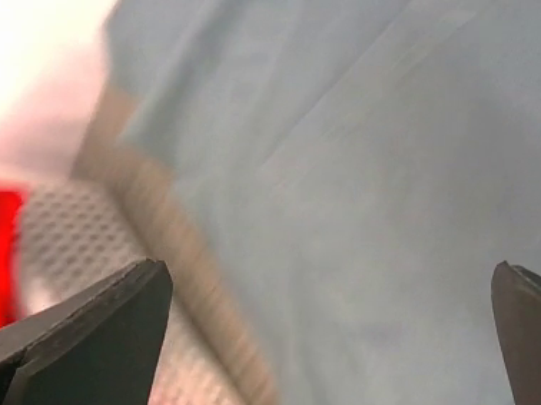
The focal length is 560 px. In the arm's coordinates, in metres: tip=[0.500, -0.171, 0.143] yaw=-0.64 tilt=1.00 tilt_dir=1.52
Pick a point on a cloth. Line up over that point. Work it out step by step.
Cloth: at (404, 82)
Going straight down, the gripper lands at: (515, 226)
Offset right in the image ~ -0.055 m
Offset up in the image ~ 0.064 m
Image right, in the arm's axes = (cos(yaw), sin(yaw)) = (cos(-0.64), sin(-0.64)) = (0.802, -0.597)
Image up, in the arm's axes = (-sin(yaw), cos(yaw)) = (0.597, 0.802)
Move = offset right * image right + offset up * image up = -0.055 * (0.802, -0.597) + 0.064 * (0.597, 0.802) = (-0.006, 0.084) m
Goal = tip + move = (0.500, -0.171) + (-0.006, 0.084) = (0.494, -0.087) m
Length of the move = sqrt((-0.006)**2 + 0.084**2) = 0.084 m
Lined up to begin with (within 0.02 m)? 0.084 >= 0.02, so no
